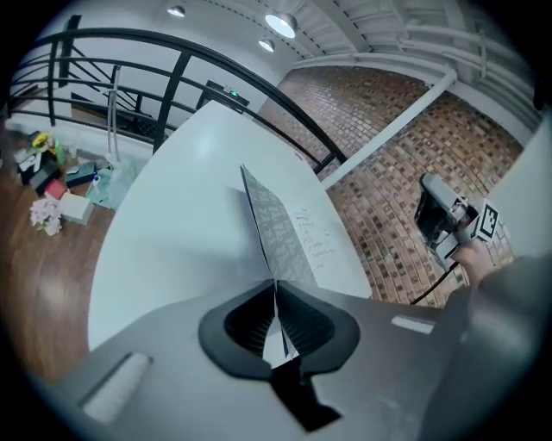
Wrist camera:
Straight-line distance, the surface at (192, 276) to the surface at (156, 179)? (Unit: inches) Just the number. 5.5
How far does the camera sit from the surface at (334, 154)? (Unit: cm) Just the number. 112.5
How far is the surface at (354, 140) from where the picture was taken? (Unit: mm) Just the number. 1180
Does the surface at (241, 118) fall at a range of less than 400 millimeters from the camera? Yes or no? no
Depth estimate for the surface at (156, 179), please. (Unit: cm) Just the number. 13.8
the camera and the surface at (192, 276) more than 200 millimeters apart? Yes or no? no
